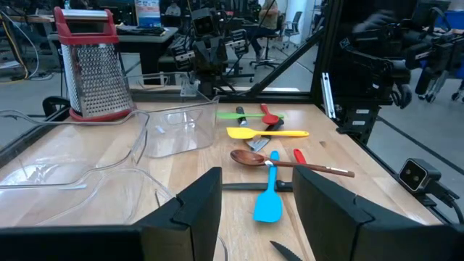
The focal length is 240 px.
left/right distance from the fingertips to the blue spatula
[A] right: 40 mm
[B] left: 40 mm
[A] right: 40 mm

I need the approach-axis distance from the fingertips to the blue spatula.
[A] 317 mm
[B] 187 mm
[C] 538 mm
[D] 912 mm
[B] 187 mm

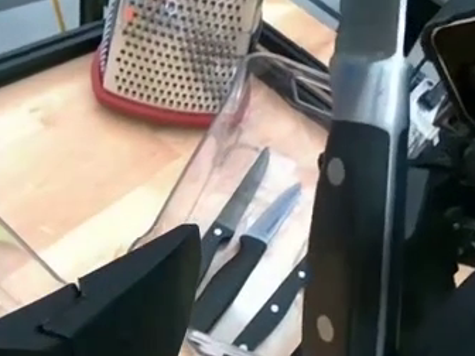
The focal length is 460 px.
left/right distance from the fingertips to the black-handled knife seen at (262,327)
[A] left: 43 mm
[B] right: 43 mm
[A] left: 43 mm

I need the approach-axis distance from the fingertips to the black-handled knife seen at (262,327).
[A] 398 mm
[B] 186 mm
[B] 186 mm

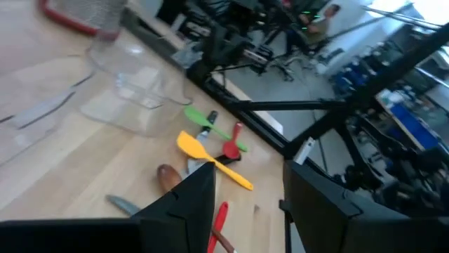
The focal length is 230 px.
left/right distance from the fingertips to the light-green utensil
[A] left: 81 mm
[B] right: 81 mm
[A] left: 81 mm

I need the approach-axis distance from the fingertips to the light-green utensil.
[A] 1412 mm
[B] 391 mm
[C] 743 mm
[B] 391 mm

